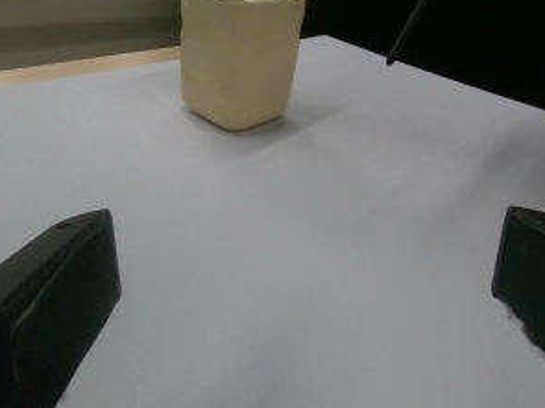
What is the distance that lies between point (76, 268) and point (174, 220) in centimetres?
18.0

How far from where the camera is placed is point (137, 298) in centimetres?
20.0

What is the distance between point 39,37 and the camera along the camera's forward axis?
1.336 meters

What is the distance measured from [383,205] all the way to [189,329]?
0.561 ft

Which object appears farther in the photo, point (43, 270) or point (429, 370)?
point (429, 370)

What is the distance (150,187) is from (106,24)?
4.839 feet

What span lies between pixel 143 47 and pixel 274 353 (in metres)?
1.700

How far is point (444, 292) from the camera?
23.4 cm

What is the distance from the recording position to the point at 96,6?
141.7cm

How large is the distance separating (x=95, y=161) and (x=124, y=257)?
0.104 m

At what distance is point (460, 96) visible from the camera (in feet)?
1.705

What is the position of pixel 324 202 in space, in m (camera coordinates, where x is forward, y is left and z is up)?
(0.289, -0.037, 0.001)

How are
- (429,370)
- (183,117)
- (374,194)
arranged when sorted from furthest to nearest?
(183,117) > (374,194) > (429,370)

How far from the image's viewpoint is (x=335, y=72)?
53.0 centimetres

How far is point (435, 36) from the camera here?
83.7cm

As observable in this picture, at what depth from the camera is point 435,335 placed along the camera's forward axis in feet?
0.682

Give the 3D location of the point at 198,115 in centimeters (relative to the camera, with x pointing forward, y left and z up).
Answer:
(37.1, 6.9, 8.3)

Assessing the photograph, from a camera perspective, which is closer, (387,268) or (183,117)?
(387,268)

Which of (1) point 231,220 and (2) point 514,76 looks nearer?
(1) point 231,220

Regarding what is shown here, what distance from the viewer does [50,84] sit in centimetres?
38.4

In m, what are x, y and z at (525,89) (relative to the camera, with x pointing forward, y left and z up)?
(0.745, -0.471, 0.214)

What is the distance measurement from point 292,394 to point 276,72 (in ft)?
0.839

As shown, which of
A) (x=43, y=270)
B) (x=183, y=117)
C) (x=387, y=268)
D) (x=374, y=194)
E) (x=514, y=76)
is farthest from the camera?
(x=514, y=76)
